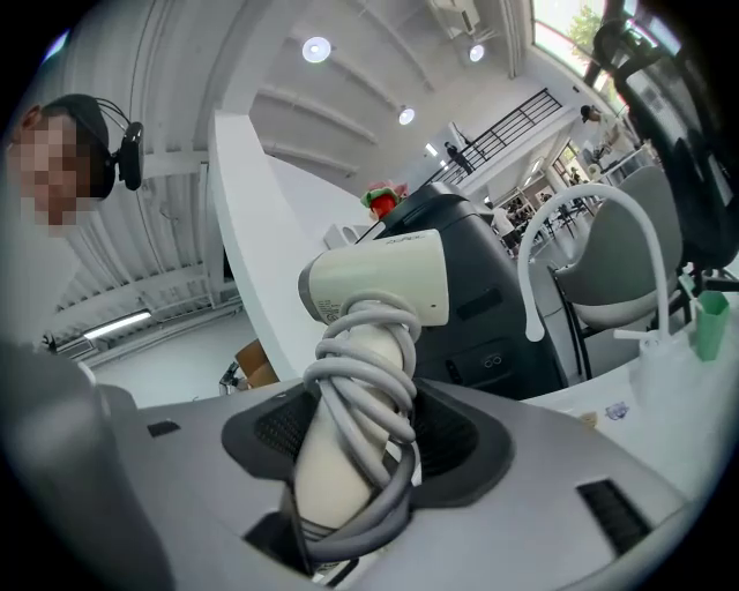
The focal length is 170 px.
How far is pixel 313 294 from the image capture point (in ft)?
0.393

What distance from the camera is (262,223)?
52.2 cm

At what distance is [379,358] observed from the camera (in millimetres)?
78

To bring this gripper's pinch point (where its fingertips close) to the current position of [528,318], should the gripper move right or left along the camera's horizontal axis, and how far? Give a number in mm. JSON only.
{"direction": "right", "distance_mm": 254}

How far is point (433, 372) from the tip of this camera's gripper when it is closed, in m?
0.488

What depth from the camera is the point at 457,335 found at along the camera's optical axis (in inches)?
17.18

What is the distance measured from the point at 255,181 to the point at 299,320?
23.89 inches

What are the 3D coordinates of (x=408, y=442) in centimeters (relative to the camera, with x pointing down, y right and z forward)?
(6.9, 1.9, 6.4)

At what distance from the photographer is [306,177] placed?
255.8 cm

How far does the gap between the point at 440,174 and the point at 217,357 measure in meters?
7.764

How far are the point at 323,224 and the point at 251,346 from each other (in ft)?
5.842

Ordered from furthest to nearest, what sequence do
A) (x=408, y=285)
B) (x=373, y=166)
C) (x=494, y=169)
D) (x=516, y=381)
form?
(x=373, y=166)
(x=494, y=169)
(x=516, y=381)
(x=408, y=285)

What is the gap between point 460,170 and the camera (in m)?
4.396

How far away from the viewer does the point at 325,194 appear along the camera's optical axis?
8.658 feet

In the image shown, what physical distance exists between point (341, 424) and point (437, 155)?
268.83 inches

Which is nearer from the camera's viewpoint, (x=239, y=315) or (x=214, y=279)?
(x=214, y=279)

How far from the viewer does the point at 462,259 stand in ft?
1.325

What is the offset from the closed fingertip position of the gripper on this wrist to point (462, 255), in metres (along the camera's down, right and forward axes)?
(-0.147, 0.247, 0.297)

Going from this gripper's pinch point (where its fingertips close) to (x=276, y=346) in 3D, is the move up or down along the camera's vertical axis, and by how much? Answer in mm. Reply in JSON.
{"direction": "down", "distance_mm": 92}

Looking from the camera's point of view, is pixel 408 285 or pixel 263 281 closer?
pixel 408 285

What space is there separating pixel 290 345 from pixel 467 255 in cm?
50.9

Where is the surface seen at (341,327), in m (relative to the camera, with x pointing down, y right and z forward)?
(0.019, -0.015, 0.095)

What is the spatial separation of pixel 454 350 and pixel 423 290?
440mm

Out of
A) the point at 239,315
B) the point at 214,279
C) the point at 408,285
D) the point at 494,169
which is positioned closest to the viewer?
the point at 408,285

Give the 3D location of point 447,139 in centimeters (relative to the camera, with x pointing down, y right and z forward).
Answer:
(-490.7, 254.6, 417.7)

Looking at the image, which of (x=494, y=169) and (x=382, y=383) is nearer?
(x=382, y=383)

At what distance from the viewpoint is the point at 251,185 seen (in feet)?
1.799
